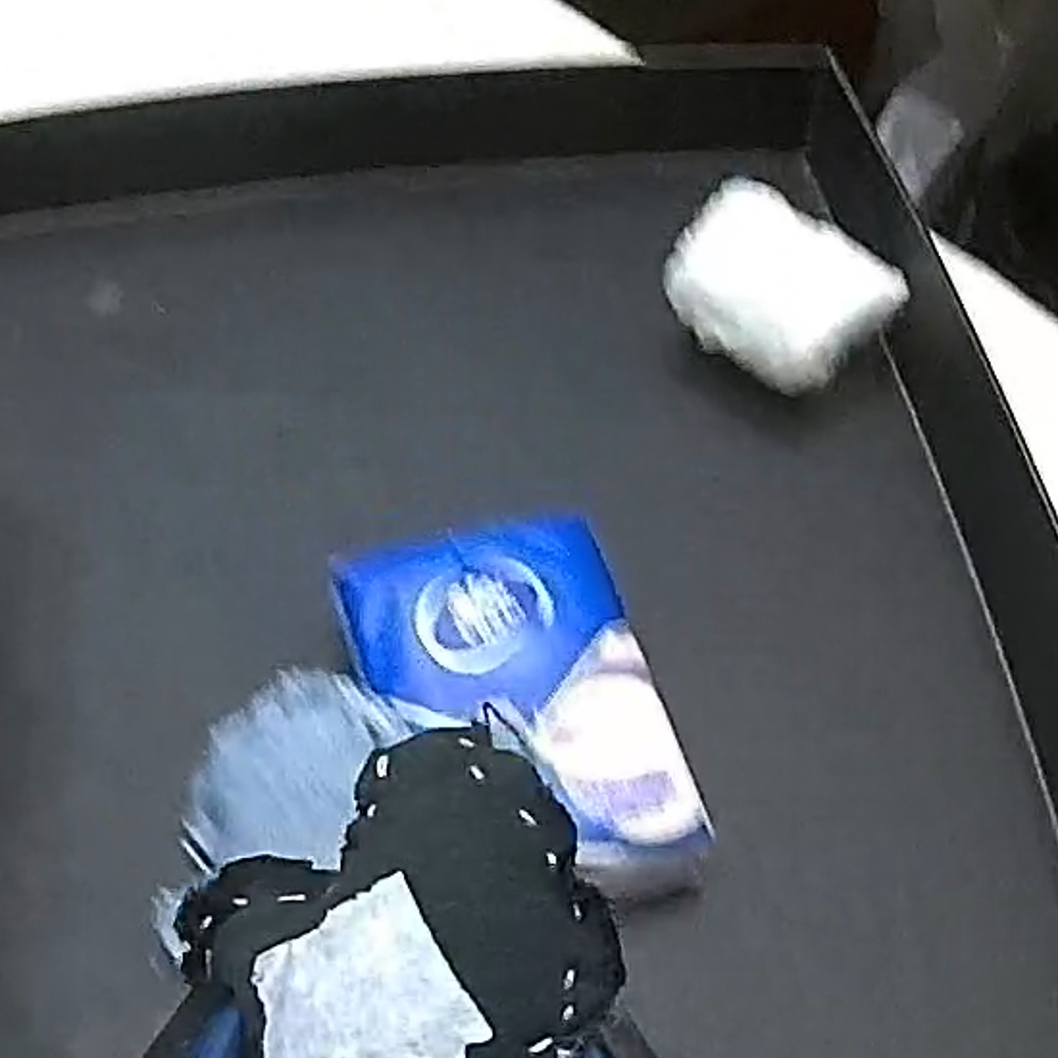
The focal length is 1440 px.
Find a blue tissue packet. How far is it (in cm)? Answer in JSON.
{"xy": [526, 662], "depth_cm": 24.4}
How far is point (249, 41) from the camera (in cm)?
37.9
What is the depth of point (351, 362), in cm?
30.6
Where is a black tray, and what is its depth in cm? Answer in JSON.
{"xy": [949, 643], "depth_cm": 27.1}
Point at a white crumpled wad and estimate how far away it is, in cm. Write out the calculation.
Pixel: (780, 301)
Opposite edges: (683, 225), (856, 353)
Apparent size = √((856 − 683)² + (353 − 225)²) = 215 px
Actual size ≈ 4.5 cm
Depth = focal length × actual size ÷ apparent size = 1440 × 4.5 ÷ 215 = 30.1 cm
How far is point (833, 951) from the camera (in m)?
0.239
